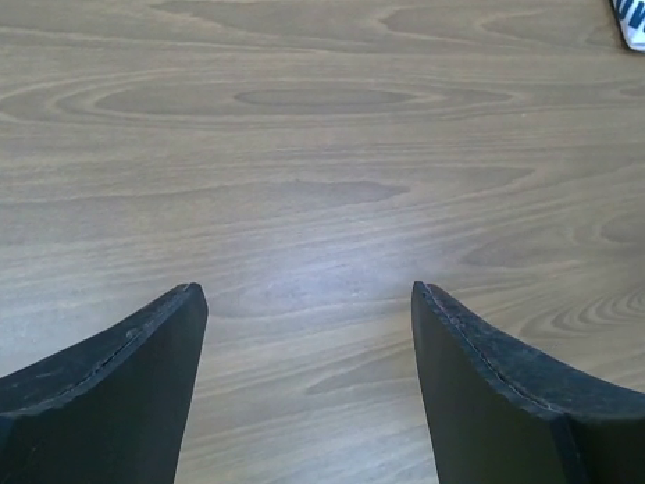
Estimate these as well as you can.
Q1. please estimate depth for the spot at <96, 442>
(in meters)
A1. 0.083

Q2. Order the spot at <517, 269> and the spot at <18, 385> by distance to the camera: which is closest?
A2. spot at <18, 385>

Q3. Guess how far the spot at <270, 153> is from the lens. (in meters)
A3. 0.396

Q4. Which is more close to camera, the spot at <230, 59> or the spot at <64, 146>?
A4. spot at <64, 146>

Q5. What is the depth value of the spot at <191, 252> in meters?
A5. 0.360

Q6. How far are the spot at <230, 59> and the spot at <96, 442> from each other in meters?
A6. 0.362

